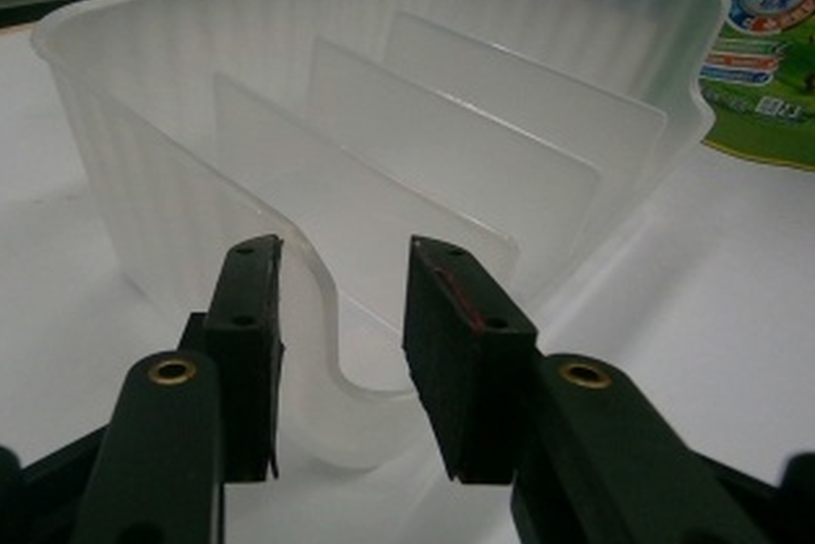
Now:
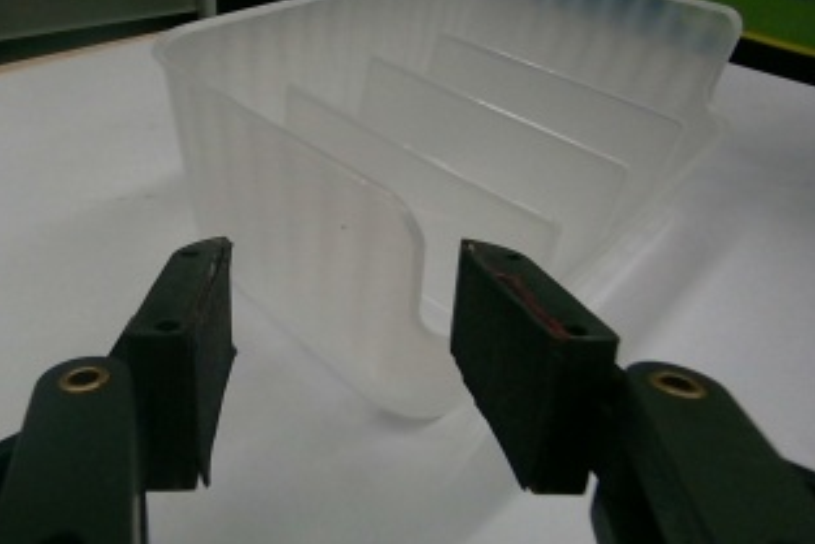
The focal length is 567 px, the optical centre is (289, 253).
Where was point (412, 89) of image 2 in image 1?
[363, 75]
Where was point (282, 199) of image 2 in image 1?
[183, 219]
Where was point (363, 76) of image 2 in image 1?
[309, 60]
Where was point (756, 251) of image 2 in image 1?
[739, 252]
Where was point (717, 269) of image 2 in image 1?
[697, 274]
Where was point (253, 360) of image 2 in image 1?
hidden
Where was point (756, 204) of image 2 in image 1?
[740, 197]
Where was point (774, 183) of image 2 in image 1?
[759, 173]
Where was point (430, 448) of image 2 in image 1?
[368, 504]
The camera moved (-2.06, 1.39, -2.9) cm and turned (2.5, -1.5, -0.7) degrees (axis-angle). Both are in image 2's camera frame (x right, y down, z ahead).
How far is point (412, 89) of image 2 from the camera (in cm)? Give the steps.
Match in image 1: (363, 75)
Lens distortion: small
Corrected for the turn = (363, 75) rotated by (-2.5, 1.5, 0.7) degrees = (379, 102)
Parallax in x = 379 - 412 = -33 px
Pixels from centre = 379 - 289 = 90 px
Depth = (focal length * move right - pixels from centre * move ahead) / parallax = (567 * (-2.06) - 90 * (-2.9)) / (-33) = (-1168.02 - (-261)) / (-33) = -907.02 / (-33) = 27.5 cm
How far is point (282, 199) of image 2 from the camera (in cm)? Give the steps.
Match in image 1: (183, 219)
Lens distortion: small
Corrected for the turn = (183, 219) rotated by (-2.5, 1.5, 0.7) degrees = (199, 243)
Parallax in x = 199 - 282 = -83 px
Pixels from centre = 199 - 289 = -90 px
Depth = (focal length * move right - pixels from centre * move ahead) / parallax = (567 * (-2.06) - (-90) * (-2.9)) / (-83) = (-1168.02 - 261) / (-83) = -1429.02 / (-83) = 17.2 cm
